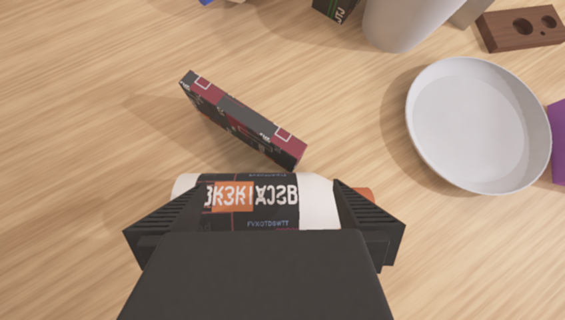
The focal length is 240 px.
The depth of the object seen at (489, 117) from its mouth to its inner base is 0.013 m.
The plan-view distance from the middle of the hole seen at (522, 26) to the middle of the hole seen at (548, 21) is 0.036 m.
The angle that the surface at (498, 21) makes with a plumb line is 90 degrees.
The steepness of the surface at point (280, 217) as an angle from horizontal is 19 degrees.
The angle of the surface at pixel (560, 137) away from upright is 0 degrees.
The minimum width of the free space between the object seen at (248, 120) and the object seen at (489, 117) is 0.109 m.
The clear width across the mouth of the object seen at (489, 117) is 0.147 m.
